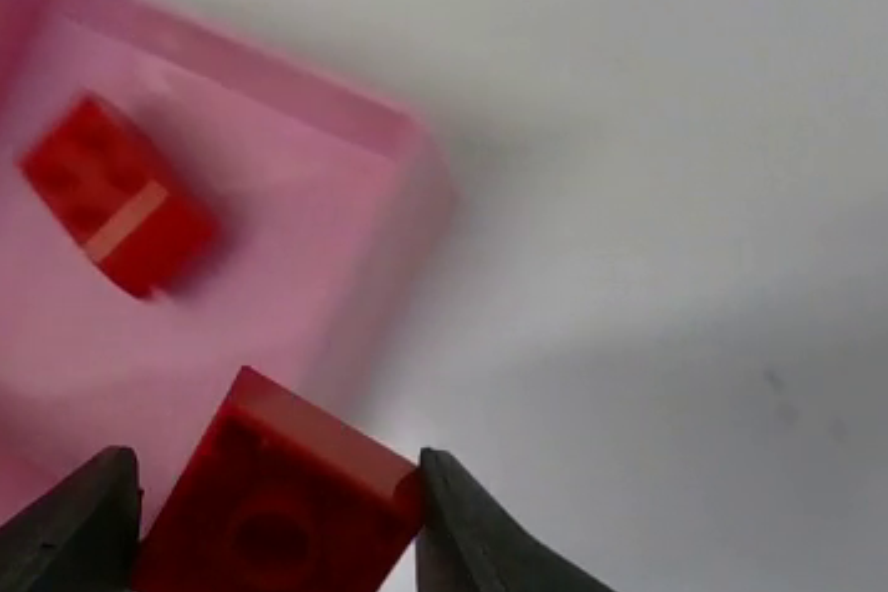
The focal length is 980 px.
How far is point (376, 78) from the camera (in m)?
0.310
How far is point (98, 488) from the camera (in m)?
0.123
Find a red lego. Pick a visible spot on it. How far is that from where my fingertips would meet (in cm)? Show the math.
Where the fingertips would meet: at (274, 474), depth ≈ 14.9 cm
Red lego: at (287, 518), depth ≈ 13.4 cm
Forward = object depth - fingertip depth = 13.4 - 14.9 = -1.5 cm
Right of the fingertips ≈ 0.2 cm
Down from the fingertips ≈ 0.4 cm
Distance = √(forward² + right² + down²) = √((-1.5)² + 0.2² + 0.4²) = 1.6 cm
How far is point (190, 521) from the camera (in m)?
0.136
